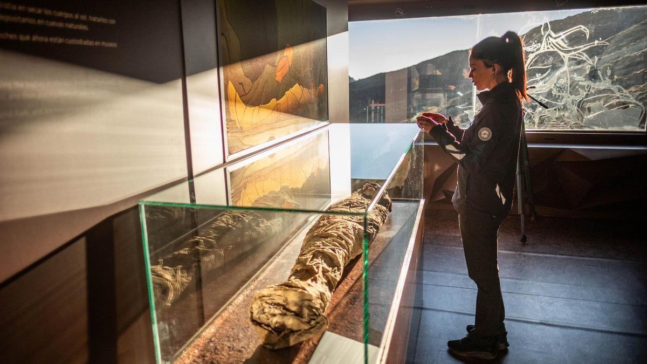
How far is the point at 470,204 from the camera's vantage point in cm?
221

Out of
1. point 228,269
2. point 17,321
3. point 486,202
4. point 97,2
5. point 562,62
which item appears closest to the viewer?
point 17,321

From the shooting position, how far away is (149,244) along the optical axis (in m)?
1.17

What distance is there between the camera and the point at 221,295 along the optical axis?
131cm

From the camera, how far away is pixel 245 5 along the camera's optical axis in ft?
6.75

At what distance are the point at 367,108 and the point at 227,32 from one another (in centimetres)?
411

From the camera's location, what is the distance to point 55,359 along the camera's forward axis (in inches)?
42.0

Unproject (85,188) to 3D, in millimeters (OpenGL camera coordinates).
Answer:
(-579, -16, -1115)

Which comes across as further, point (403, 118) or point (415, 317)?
point (403, 118)

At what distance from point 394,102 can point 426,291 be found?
305 centimetres

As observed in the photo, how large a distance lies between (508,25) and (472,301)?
3.41 m

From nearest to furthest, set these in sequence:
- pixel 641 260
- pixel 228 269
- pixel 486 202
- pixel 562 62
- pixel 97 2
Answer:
pixel 97 2, pixel 228 269, pixel 486 202, pixel 641 260, pixel 562 62

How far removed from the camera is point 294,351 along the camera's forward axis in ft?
3.53

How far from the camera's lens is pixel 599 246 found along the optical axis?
4.00 m

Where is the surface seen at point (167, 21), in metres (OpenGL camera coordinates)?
(-0.50, 0.51, -1.47)

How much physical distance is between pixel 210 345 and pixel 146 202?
1.37ft

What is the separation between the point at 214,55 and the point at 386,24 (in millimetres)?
4113

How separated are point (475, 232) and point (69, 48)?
6.07ft

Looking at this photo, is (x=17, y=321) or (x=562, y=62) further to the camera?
(x=562, y=62)

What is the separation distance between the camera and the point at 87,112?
1.11 m

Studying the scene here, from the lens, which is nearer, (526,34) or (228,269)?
(228,269)

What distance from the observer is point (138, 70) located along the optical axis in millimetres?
1312

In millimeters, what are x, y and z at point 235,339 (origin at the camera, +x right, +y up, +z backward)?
(-225, -404, -1176)
